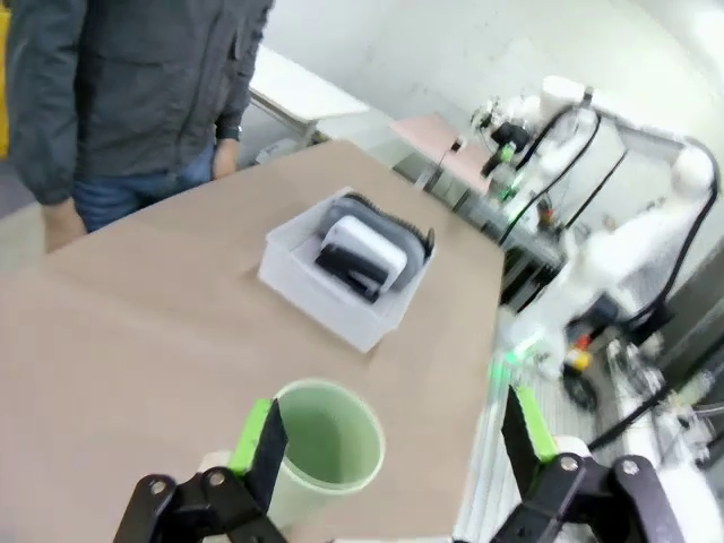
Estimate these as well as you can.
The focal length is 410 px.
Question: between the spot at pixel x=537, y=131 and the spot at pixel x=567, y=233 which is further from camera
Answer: The spot at pixel x=567, y=233, I'd say.

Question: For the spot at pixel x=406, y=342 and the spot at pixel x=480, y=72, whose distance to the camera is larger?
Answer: Farther: the spot at pixel x=480, y=72

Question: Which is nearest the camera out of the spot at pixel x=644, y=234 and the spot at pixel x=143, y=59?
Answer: The spot at pixel x=143, y=59 is in front.

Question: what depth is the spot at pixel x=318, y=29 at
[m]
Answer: It's about 2.505 metres away.

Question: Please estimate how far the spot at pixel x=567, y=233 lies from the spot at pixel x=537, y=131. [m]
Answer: ~1.423 metres

